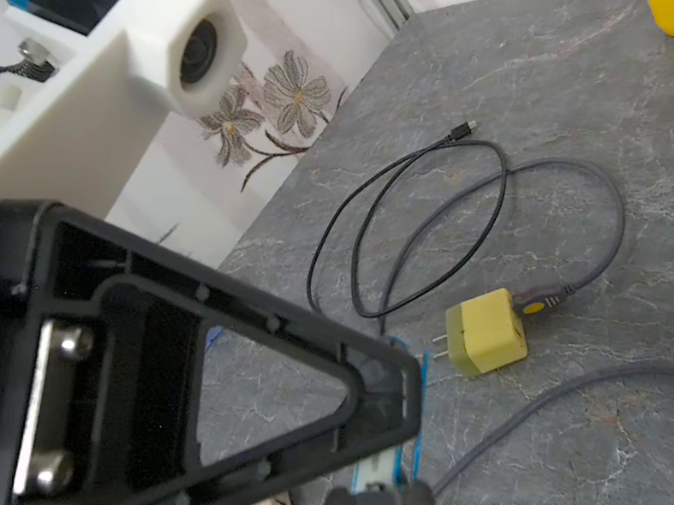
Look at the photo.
1. Could you tell me whether the yellow charger block @ [480, 325] would fit into a gap 30 millimeters wide? Reply YES or NO.
NO
